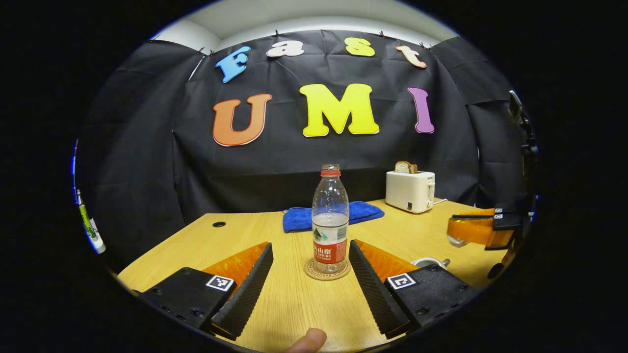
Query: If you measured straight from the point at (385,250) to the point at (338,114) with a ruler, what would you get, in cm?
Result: 58.5 centimetres
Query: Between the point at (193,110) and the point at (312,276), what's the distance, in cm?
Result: 88.3 centimetres
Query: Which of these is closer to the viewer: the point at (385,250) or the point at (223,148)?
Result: the point at (385,250)
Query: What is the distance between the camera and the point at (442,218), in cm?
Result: 37.9 centimetres
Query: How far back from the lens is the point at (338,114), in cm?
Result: 60.5 centimetres
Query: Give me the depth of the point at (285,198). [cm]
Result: 63.8 centimetres
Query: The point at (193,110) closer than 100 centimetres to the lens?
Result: yes
